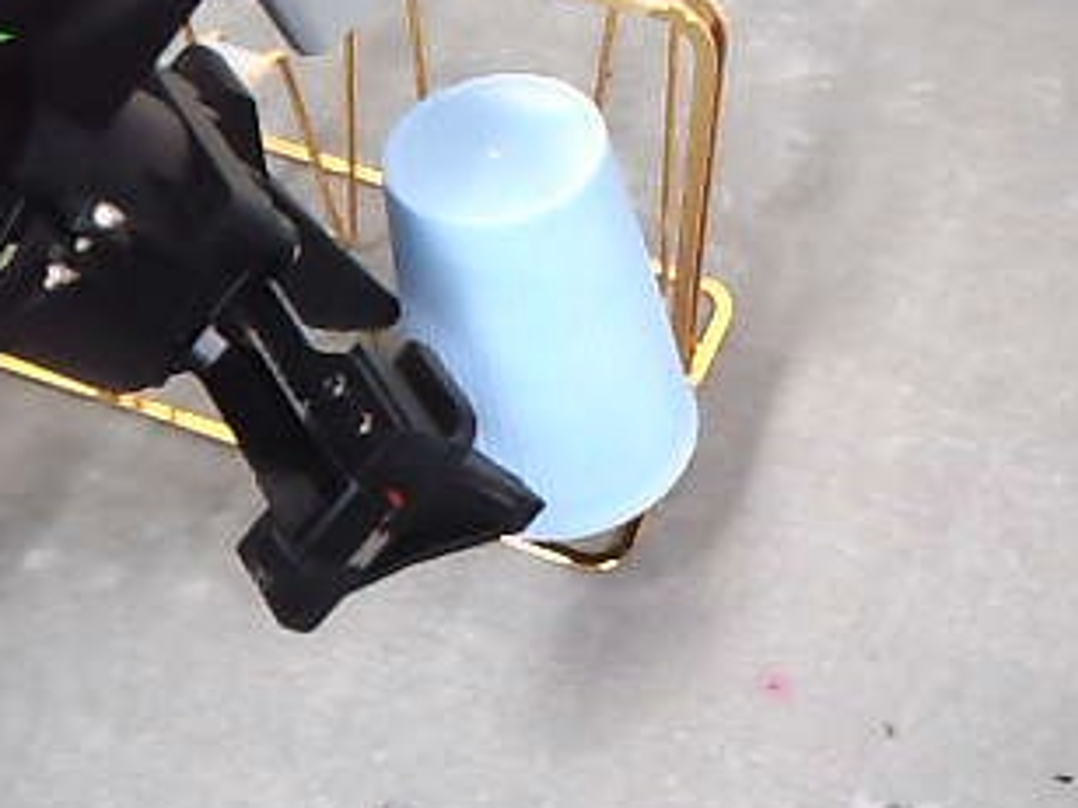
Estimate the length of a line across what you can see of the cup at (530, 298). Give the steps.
Physical size ≈ 13.0 cm
Opposite edges: (460, 86), (608, 531)
Apparent size = √((608 − 460)² + (531 − 86)²) = 469 px
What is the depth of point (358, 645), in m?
0.467
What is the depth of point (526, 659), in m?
0.469
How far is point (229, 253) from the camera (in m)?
0.306
